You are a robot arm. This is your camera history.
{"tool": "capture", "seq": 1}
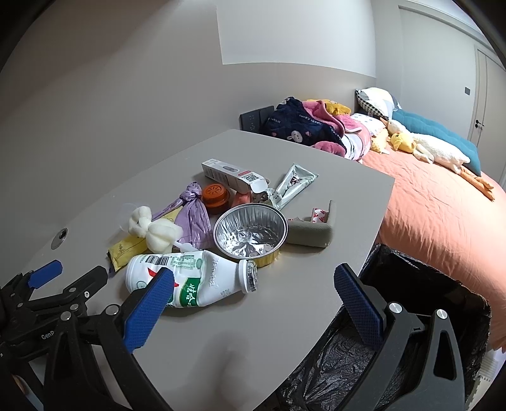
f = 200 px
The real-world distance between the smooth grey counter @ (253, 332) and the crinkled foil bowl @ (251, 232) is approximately 121 millimetres.
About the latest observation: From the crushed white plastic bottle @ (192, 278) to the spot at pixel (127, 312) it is 118 millimetres.
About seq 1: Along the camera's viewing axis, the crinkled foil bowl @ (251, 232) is 241 millimetres out.
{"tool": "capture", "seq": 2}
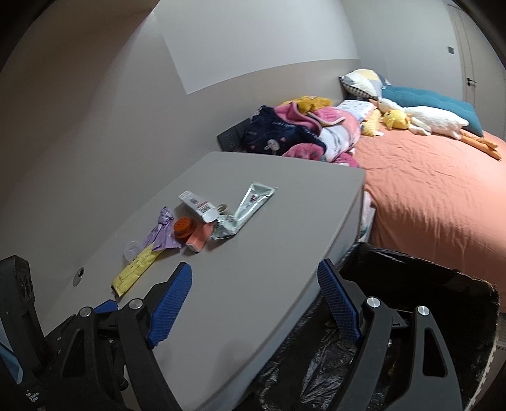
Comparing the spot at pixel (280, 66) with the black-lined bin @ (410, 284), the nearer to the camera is the black-lined bin @ (410, 284).
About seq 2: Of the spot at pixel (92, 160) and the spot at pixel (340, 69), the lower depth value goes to the spot at pixel (92, 160).
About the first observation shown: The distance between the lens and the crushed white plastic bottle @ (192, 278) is 177 millimetres.
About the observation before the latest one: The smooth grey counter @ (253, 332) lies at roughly 159 millimetres from the camera.
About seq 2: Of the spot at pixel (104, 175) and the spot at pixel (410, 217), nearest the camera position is the spot at pixel (104, 175).
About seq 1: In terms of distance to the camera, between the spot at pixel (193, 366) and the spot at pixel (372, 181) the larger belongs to the spot at pixel (372, 181).
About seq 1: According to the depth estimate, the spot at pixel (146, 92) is 344 millimetres from the camera.
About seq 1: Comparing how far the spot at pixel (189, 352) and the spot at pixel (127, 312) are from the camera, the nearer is the spot at pixel (127, 312).
